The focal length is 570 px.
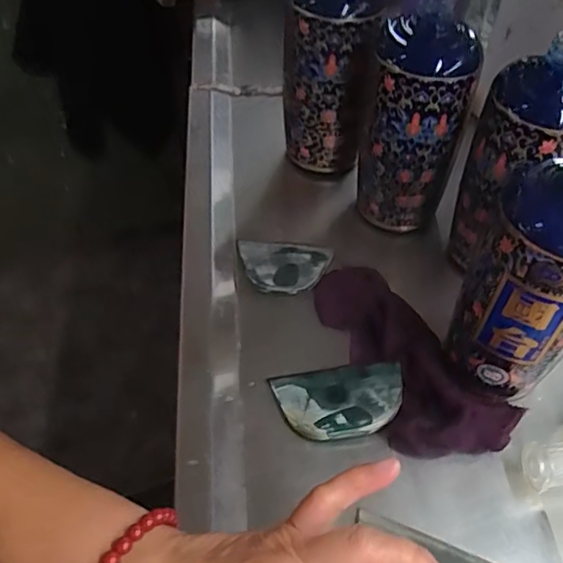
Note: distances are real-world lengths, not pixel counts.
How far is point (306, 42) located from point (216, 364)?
0.35 meters

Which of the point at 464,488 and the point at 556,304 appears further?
the point at 464,488

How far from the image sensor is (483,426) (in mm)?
382

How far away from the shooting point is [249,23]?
31.58 inches

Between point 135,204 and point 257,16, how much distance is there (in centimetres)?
86.0

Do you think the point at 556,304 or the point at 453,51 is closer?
the point at 556,304

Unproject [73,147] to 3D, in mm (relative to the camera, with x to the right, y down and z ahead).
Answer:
(-494, -317, 1477)

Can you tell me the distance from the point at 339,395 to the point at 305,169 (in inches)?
10.21

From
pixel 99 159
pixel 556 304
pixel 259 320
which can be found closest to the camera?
pixel 556 304

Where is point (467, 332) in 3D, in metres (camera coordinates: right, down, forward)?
(0.128, 0.035, 0.380)

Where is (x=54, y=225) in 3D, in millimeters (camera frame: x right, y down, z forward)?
(-642, -154, 1744)

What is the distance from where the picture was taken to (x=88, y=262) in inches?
48.62

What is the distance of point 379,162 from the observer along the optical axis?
0.48 meters

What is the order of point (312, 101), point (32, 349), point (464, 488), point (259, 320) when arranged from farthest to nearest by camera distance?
1. point (32, 349)
2. point (312, 101)
3. point (259, 320)
4. point (464, 488)

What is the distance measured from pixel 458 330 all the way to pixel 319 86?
0.24m

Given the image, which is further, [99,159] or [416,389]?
[99,159]

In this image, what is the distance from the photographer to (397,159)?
0.46 metres

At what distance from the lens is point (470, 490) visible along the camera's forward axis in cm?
36.3

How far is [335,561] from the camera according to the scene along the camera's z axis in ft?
0.74

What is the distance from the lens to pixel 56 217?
1.72 meters

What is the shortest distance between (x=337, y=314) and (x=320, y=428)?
0.337 ft

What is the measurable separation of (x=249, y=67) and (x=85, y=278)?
1.916 ft

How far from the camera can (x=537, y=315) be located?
0.32m
